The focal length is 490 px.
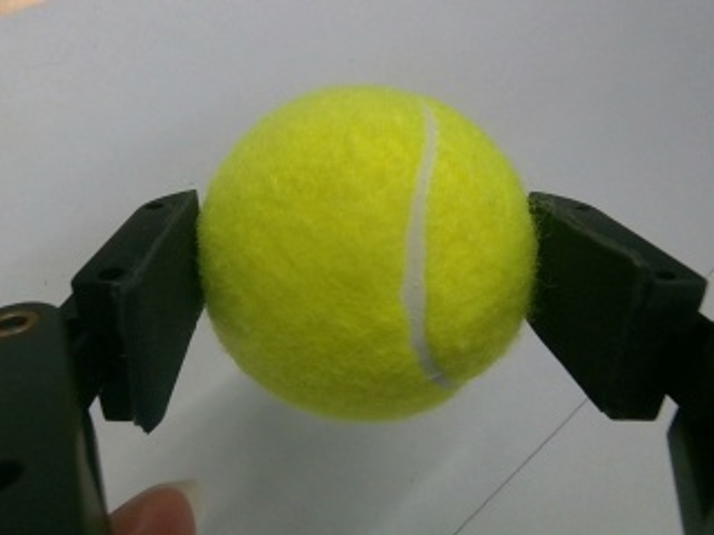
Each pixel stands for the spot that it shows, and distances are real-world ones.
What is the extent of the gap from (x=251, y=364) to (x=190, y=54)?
0.192 meters

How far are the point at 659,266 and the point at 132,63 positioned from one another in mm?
233

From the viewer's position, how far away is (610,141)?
25.4 cm

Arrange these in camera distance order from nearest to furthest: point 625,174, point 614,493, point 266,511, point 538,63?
point 266,511 → point 614,493 → point 625,174 → point 538,63

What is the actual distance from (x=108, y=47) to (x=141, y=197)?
89 mm

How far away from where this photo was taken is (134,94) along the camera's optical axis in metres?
0.216

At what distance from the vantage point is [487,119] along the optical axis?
245 millimetres

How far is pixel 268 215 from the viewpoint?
0.290 feet

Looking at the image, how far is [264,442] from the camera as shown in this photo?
163mm

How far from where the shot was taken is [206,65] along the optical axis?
0.756 ft

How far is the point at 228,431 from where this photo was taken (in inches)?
6.40

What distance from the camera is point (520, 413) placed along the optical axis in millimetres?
184

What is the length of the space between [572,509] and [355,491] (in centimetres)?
7.7

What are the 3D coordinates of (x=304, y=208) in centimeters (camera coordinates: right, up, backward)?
(-0.9, 1.1, -8.6)

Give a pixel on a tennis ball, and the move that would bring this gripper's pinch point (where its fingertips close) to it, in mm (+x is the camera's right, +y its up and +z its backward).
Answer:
[367,255], offset (3, -2, 23)

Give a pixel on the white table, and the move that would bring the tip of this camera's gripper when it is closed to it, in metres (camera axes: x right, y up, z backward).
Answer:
[25,143], offset (-0.139, 0.048, -0.089)

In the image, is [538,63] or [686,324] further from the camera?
[538,63]

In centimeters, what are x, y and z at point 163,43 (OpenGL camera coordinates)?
(-9.5, 11.1, -23.3)

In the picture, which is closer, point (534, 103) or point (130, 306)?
point (130, 306)
